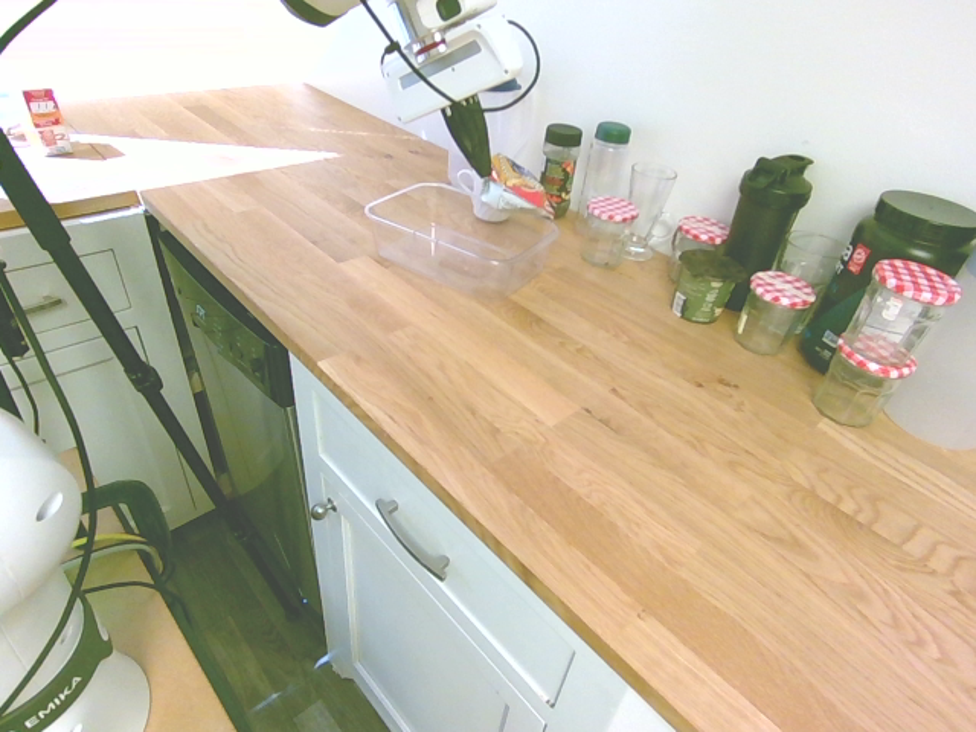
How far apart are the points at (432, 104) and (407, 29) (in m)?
0.091
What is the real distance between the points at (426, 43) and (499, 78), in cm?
10.3
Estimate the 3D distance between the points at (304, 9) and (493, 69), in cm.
21.3
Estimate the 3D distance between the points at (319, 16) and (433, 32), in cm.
13.0
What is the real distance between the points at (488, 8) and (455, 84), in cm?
9.4
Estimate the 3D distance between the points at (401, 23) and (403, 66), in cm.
6.2
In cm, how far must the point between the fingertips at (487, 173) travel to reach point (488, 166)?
1.2
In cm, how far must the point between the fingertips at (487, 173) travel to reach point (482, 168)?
1.5
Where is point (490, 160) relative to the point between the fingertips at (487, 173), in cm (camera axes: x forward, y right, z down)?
-1.0, 0.4, -1.3
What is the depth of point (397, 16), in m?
0.713
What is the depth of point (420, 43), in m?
0.726
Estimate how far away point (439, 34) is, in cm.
71.0
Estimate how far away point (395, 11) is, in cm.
71.1
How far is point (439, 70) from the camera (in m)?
0.743
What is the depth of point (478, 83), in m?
0.720
